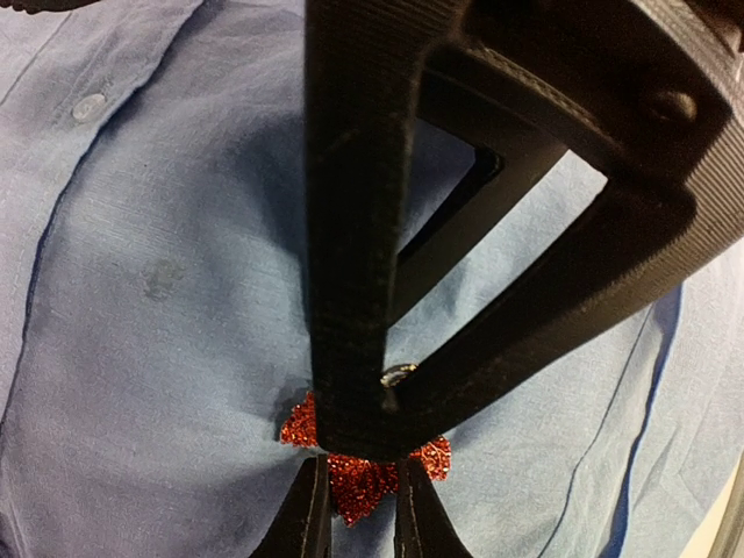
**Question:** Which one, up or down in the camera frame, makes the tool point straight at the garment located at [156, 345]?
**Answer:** up

